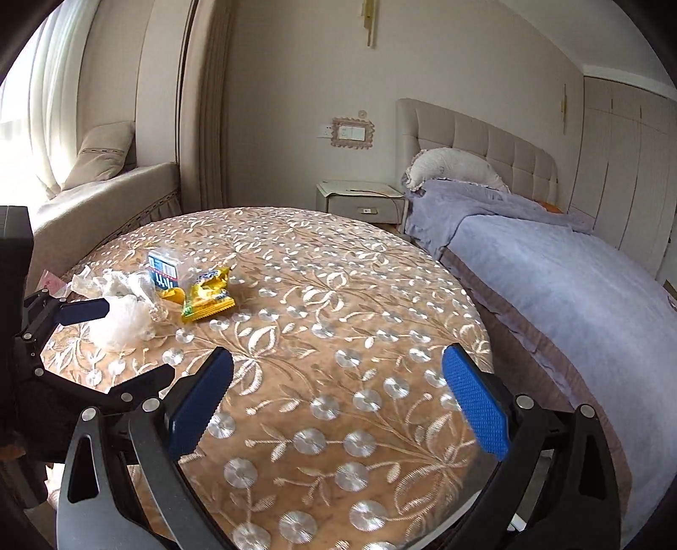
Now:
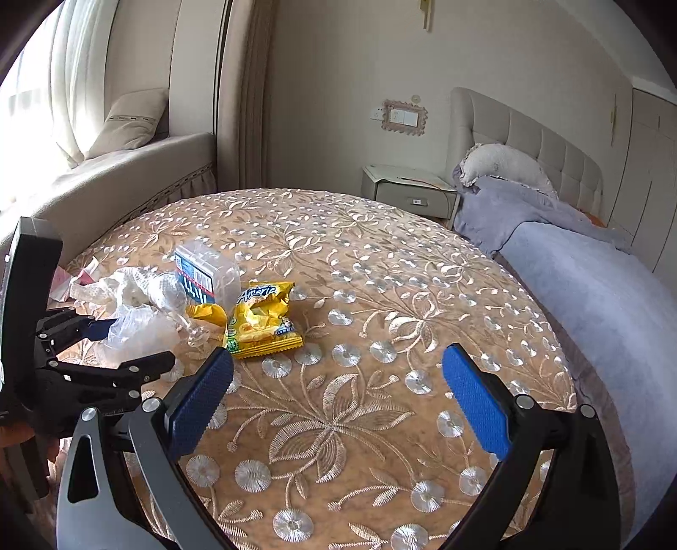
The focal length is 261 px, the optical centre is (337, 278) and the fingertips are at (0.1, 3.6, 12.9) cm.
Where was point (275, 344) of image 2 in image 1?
[216, 306]
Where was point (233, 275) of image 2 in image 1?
[193, 272]
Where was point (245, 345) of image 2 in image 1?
[196, 309]
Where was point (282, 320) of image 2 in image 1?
[221, 291]
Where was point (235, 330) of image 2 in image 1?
[190, 301]
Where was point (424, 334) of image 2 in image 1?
[332, 300]
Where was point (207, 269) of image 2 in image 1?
[172, 261]
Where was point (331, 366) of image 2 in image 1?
[257, 322]
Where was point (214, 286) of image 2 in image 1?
[178, 274]
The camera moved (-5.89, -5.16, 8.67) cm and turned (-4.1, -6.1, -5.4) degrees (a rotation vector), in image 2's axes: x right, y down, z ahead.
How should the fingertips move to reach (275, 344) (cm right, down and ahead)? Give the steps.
In image 1: (216, 306)
Lens distortion: small
Without the rotation = (216, 306) rotated by (4.1, 6.1, 5.4) degrees = (248, 277)
Parallax in y = 277 - 344 = -67 px
Pixels from centre = 277 - 278 = -1 px
Depth = (focal length × move down - pixels from centre × move ahead) / parallax = (261 × (-5.16) - (-1) × 8.67) / (-67) = (-1346.76 - (-8.67)) / (-67) = -1338.09 / (-67) = 20.0 cm
Right of the camera ≈ -5.0 cm
Down from the camera ≈ 5.4 cm
Offset = (right, down, depth) - fingertips = (-5.0, 5.4, 20.0) - (0.1, 3.6, 12.9) = (-5.1, 1.8, 7.1) cm
Between the fingers? no
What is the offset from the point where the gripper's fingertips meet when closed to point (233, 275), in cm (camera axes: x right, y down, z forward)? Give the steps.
In image 1: (193, 272)
Lens distortion: too large to triangulate
Depth ≈ 22.2 cm
Right of the camera ≈ -9.4 cm
Down from the camera ≈ -0.2 cm
Offset = (right, down, depth) - fingertips = (-9.4, -0.2, 22.2) - (0.1, 3.6, 12.9) = (-9.5, -3.8, 9.3) cm
Between the fingers? no
